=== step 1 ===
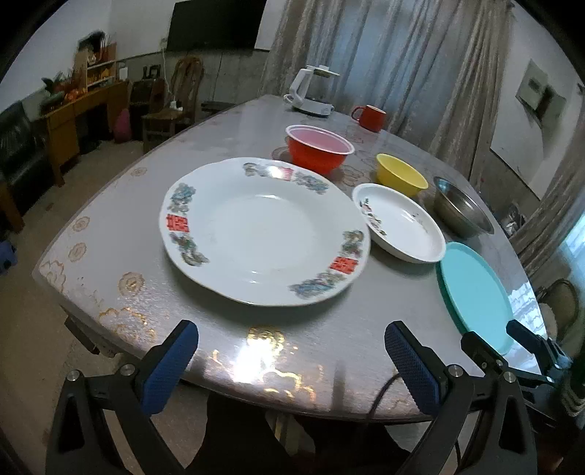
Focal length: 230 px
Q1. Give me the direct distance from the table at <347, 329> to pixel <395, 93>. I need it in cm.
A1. 199.2 cm

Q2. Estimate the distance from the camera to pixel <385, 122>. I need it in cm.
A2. 157.0 cm

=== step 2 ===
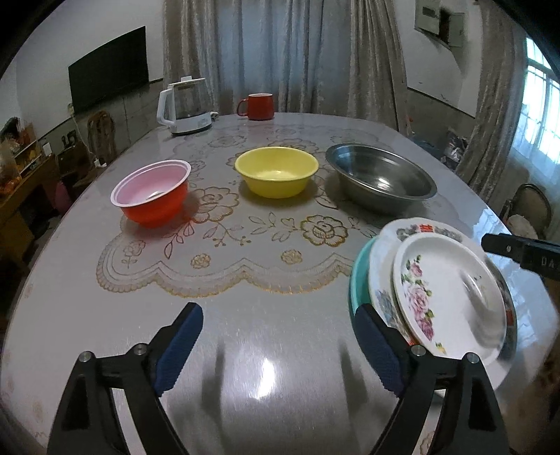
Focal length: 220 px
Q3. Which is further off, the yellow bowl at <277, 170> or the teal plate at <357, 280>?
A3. The yellow bowl

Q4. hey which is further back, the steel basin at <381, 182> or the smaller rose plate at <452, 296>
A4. The steel basin

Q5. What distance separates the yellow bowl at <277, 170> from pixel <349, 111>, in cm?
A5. 167.1 cm

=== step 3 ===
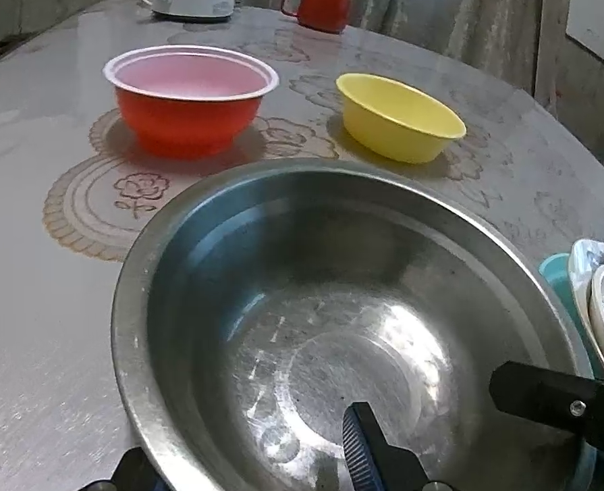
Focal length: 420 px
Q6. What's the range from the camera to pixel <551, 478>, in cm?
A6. 10.4 cm

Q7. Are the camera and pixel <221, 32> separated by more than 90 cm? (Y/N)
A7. N

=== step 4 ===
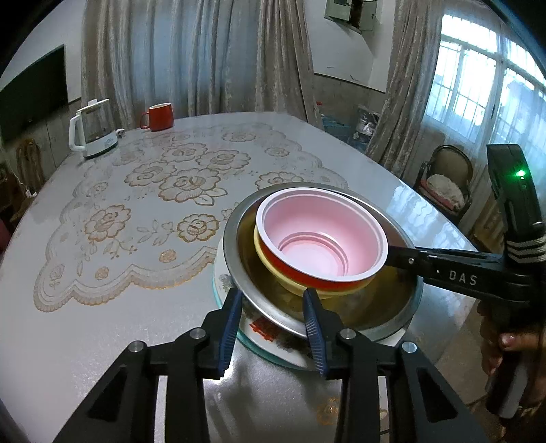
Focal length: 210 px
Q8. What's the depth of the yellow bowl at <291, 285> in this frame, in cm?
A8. 13.8 cm

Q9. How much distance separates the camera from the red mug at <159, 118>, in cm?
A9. 53.3 cm

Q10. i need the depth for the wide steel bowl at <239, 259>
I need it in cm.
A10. 14.3 cm

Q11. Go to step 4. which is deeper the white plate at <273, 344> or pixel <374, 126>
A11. Pixel <374, 126>

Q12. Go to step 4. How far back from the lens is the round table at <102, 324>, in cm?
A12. 14.8 cm

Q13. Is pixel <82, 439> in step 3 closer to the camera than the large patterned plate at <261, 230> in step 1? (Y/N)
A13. Y

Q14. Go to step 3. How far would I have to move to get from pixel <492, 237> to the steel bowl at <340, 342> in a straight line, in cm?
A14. 8.6 cm

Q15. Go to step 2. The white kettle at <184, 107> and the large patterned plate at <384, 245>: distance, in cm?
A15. 62.1 cm

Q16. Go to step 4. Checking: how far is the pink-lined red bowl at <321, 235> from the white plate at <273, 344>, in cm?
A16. 12.1 cm

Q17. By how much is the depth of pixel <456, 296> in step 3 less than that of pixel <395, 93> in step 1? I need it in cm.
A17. 116.1 cm

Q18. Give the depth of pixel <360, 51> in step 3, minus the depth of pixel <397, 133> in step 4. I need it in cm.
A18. -118.7 cm

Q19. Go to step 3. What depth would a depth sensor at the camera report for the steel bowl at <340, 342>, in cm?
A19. 17.4 cm

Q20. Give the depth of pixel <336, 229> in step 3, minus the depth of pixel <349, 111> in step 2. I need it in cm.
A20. -132.4 cm

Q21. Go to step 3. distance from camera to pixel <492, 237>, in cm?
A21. 17.9 cm

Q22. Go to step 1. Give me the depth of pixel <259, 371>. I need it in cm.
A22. 14.6 cm

